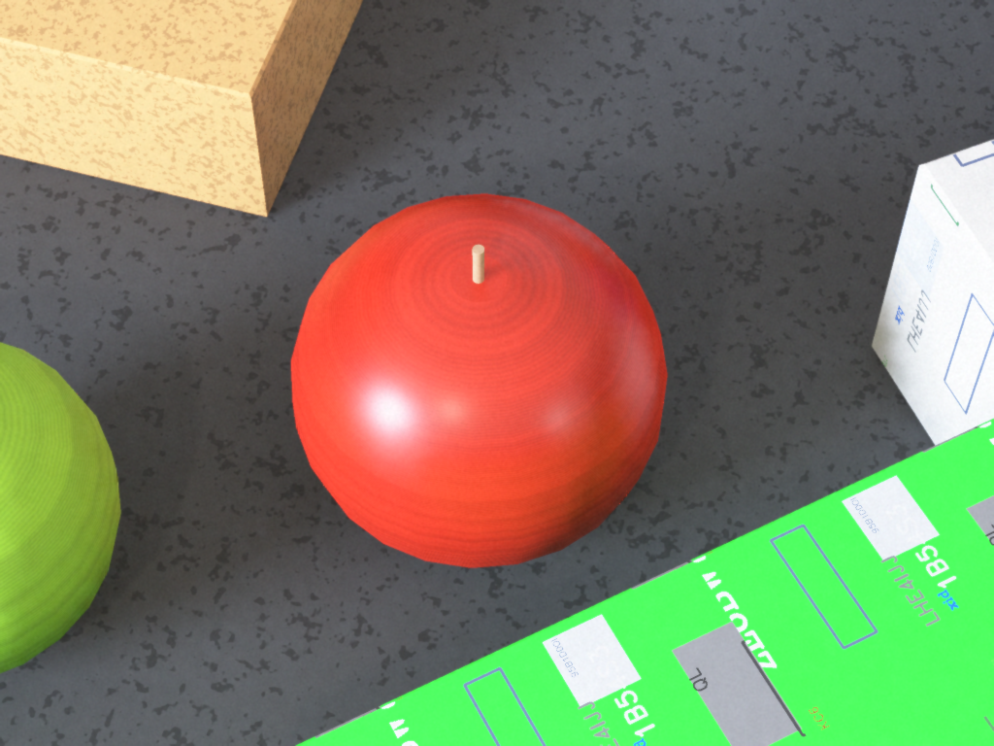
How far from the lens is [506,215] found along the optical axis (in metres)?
0.47

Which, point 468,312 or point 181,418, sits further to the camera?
point 181,418

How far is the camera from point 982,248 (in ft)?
1.52

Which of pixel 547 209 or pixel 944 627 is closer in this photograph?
pixel 944 627

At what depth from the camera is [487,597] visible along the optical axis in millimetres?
497

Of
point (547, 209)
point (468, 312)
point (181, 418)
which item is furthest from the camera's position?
point (181, 418)

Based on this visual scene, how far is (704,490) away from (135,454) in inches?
5.40

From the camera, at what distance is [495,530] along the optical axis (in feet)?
1.50

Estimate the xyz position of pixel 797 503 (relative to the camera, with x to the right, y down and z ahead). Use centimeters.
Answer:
(7.2, 3.1, 51.1)

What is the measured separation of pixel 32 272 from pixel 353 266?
12.1cm

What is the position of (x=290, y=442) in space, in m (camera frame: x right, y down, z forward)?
(-0.050, 0.017, 0.520)

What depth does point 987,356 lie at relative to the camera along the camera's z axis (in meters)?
0.48

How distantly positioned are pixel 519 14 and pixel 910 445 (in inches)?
6.68

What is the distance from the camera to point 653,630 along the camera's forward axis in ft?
1.37

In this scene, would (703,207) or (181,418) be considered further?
(703,207)

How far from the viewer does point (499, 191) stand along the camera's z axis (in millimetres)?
563

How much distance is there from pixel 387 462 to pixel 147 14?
0.15 meters

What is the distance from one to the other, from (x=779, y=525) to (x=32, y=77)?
0.748ft

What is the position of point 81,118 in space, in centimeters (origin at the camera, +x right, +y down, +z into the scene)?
(-10.6, -6.5, 54.5)

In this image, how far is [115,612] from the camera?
0.49m

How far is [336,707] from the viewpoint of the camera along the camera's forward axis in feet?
1.58

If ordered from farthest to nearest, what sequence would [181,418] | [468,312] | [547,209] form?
[181,418] > [547,209] > [468,312]

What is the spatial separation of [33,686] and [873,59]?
0.923 feet
